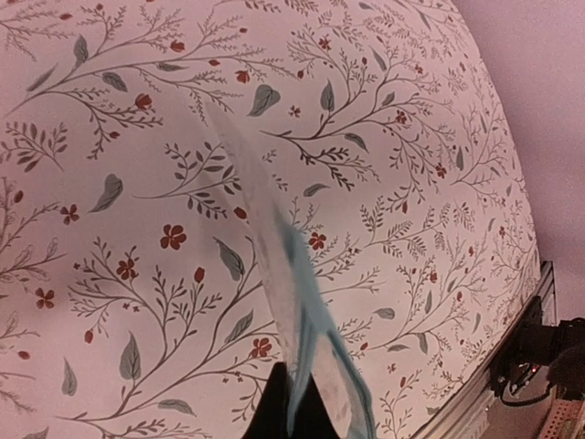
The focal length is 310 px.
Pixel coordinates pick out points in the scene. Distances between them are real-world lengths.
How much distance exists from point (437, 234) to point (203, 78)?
0.861 feet

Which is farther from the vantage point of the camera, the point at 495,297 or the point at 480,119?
the point at 480,119

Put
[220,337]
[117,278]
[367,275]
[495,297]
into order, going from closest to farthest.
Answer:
[117,278] → [220,337] → [367,275] → [495,297]

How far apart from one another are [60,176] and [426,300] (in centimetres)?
32.2

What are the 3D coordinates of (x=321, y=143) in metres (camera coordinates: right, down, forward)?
(0.025, -0.058, 0.244)

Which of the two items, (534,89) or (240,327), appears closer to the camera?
(240,327)

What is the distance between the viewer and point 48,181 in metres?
0.153

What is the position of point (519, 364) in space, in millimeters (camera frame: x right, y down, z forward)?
(361, 234, 359)

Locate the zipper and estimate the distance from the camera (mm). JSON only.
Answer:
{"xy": [311, 301], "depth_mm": 222}

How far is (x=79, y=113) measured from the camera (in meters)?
0.165

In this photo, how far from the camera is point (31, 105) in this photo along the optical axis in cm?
14.9

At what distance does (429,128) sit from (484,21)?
36.2 centimetres

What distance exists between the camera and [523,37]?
1.267 ft

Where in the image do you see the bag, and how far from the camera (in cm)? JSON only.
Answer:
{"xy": [261, 219], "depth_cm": 21.7}

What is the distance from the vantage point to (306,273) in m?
0.225

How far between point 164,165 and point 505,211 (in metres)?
0.440

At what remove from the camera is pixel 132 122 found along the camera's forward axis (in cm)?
18.1

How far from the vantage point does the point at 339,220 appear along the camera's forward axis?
24.3 cm

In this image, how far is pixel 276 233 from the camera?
21.9cm
